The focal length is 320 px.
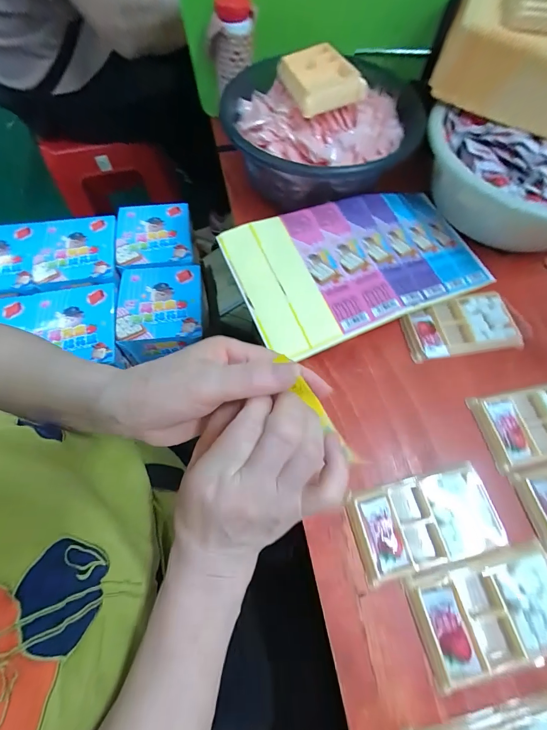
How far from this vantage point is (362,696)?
0.844ft

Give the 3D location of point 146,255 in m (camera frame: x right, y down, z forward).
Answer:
(-0.247, -0.212, 0.615)

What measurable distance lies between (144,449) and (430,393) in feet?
1.06

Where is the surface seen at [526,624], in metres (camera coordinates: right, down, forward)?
(0.214, 0.220, 0.267)

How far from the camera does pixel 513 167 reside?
0.44m

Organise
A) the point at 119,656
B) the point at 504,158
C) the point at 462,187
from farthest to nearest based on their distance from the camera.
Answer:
1. the point at 504,158
2. the point at 462,187
3. the point at 119,656

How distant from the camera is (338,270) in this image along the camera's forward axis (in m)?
0.38

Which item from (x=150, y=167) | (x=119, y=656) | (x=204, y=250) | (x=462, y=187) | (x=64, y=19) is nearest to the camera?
(x=119, y=656)

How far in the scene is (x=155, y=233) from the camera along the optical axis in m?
0.64

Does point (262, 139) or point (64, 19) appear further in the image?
point (64, 19)

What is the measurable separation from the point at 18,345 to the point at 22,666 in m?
0.22

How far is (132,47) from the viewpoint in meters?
0.60

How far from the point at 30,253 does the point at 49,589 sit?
2.143 feet

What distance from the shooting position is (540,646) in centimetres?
26.1

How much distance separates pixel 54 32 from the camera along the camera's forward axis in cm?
60.3

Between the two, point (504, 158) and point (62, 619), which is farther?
point (504, 158)

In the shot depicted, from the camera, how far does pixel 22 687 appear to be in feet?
0.52

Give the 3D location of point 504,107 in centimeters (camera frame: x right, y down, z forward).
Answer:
(33.0, -36.8, 45.2)

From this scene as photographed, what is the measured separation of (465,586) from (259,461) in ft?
0.82

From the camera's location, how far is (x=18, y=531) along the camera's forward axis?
186mm

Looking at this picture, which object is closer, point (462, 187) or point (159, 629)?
point (159, 629)

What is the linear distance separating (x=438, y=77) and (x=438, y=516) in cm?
52.2
